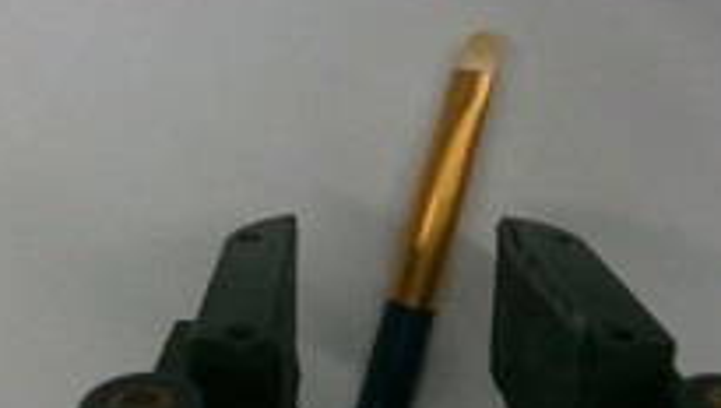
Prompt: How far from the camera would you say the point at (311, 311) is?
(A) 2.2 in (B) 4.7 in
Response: (B) 4.7 in

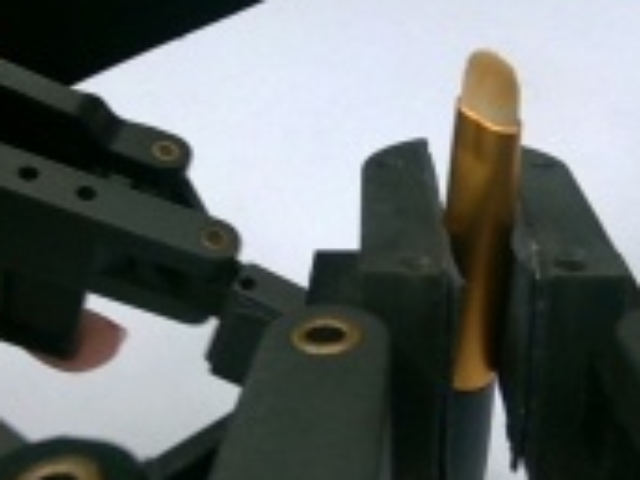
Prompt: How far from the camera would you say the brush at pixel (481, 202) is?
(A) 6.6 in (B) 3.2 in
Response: (B) 3.2 in

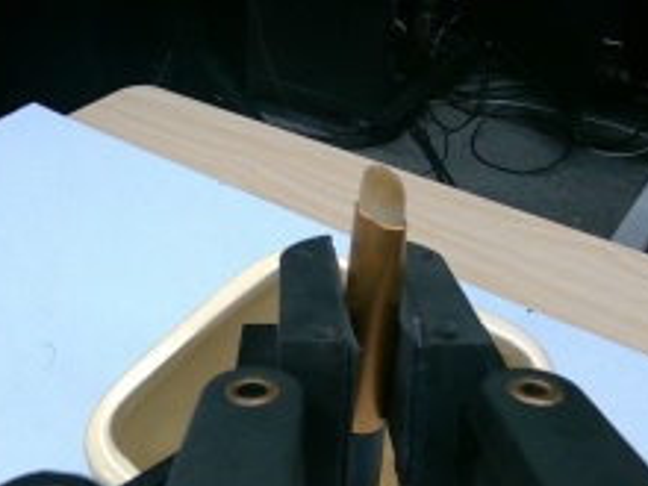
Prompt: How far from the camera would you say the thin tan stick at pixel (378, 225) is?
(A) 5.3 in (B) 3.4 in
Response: (B) 3.4 in

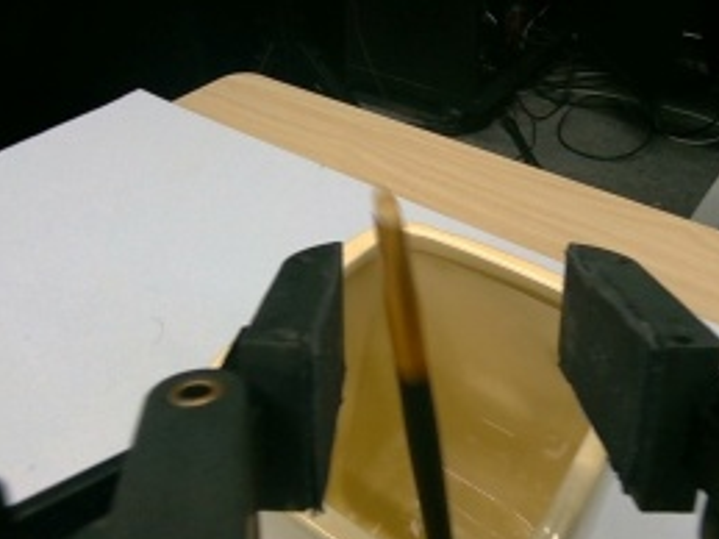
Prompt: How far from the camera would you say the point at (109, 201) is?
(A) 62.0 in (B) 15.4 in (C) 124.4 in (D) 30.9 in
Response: (B) 15.4 in

